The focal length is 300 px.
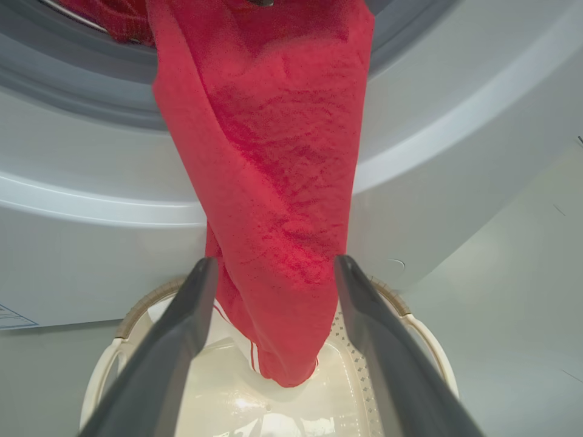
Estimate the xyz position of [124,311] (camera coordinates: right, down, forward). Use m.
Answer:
(-0.191, 0.107, 0.320)

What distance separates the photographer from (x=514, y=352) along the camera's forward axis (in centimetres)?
43.1

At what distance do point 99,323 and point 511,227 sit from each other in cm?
72.9

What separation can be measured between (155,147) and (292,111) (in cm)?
8.9

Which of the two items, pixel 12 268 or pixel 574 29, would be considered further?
pixel 12 268

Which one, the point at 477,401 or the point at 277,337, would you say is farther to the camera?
the point at 477,401

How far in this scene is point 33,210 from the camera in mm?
174

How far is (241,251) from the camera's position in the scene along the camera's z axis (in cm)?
17.4

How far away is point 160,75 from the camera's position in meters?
0.142

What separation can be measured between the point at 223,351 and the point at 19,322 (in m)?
0.230

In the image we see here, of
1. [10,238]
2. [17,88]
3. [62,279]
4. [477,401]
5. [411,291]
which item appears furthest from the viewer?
[411,291]

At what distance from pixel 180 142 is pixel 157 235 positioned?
0.096 metres

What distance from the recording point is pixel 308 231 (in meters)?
0.183

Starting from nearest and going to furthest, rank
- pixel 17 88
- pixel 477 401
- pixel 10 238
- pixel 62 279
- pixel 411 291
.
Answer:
pixel 17 88
pixel 10 238
pixel 62 279
pixel 477 401
pixel 411 291

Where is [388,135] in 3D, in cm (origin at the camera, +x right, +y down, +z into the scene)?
(6.5, -5.6, 20.6)

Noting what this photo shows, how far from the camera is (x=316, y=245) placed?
0.188 meters

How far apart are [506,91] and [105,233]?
0.279 meters

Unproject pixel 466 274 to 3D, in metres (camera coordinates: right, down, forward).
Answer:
(0.295, 0.095, 0.506)

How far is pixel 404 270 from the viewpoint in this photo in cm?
38.0

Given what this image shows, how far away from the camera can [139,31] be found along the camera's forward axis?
0.585ft

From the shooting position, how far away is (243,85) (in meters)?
0.145

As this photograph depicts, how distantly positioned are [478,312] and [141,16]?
551 millimetres
